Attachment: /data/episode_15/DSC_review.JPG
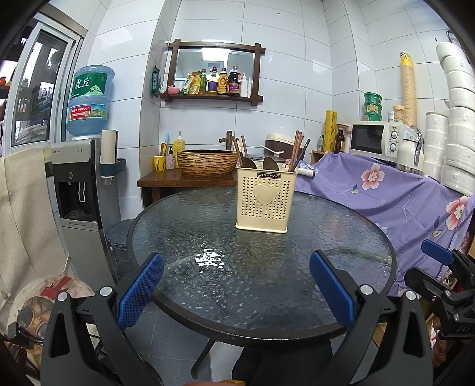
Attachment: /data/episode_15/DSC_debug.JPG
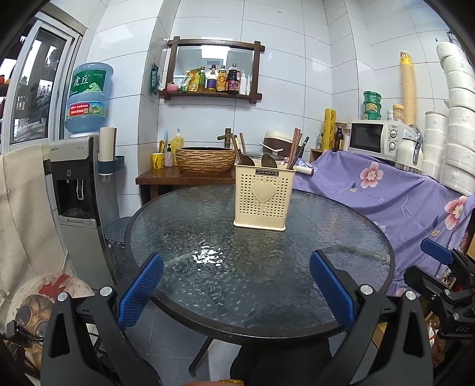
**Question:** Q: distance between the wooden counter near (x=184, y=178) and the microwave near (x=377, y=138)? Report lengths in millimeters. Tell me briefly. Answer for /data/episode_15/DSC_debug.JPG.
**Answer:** They're about 1180 millimeters apart.

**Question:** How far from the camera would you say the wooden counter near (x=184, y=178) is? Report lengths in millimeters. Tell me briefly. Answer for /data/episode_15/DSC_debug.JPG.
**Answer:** About 948 millimeters.

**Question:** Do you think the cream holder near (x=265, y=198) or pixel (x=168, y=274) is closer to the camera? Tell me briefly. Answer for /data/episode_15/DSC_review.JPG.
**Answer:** Pixel (x=168, y=274).

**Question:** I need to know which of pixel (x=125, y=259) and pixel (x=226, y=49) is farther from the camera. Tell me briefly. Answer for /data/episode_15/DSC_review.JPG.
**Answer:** Probably pixel (x=226, y=49).

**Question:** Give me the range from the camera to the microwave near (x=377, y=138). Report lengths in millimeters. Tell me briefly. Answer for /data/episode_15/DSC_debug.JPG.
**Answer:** It's 824 millimeters away.

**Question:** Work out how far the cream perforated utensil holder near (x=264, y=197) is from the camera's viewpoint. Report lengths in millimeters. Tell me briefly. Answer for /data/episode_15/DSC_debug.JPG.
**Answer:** Close to 426 millimeters.

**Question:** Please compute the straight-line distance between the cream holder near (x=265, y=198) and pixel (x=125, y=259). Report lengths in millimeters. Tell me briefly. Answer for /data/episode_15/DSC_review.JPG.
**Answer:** Somewhere around 796 millimeters.

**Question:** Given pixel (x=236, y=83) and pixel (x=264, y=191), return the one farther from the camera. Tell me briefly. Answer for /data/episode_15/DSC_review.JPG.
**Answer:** The farther one is pixel (x=236, y=83).

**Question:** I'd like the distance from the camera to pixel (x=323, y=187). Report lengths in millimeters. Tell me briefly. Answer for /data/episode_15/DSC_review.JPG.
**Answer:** About 935 millimeters.

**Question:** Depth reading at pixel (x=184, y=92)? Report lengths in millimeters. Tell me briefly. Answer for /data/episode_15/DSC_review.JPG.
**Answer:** Roughly 1112 millimeters.

